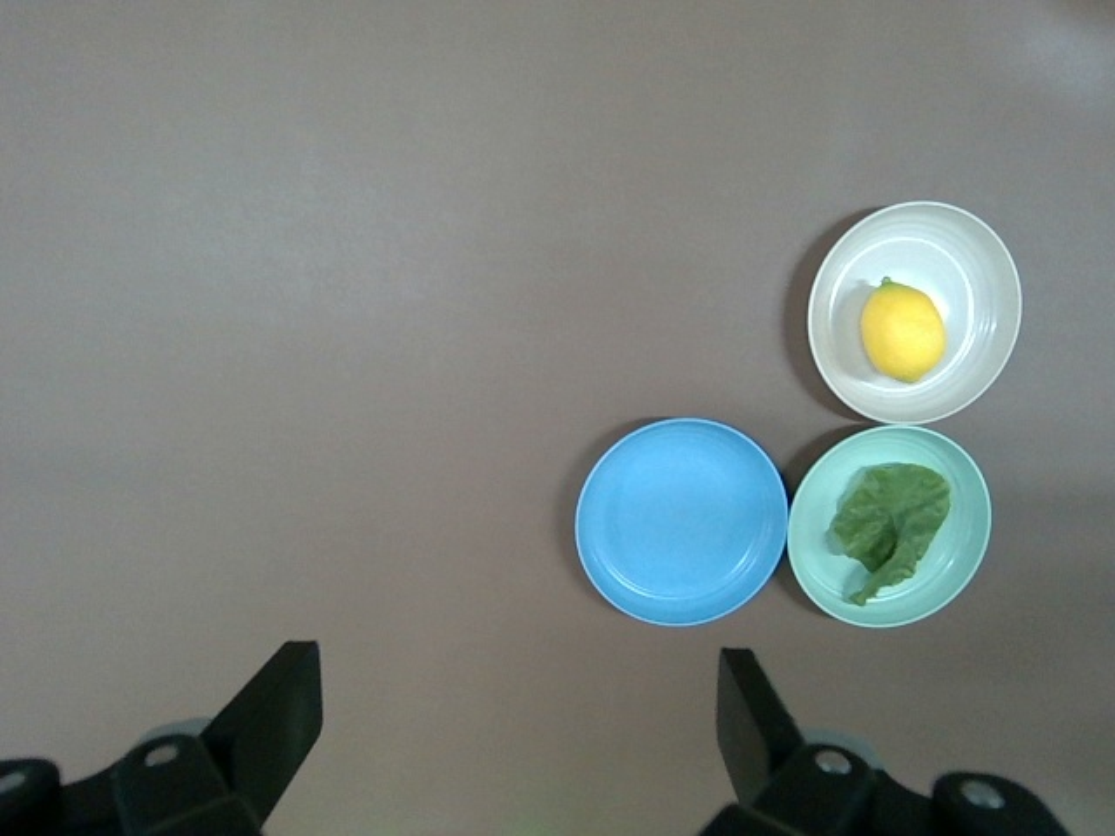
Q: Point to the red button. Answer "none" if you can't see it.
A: none
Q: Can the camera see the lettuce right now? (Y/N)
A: Y
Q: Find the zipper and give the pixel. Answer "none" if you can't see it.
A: none
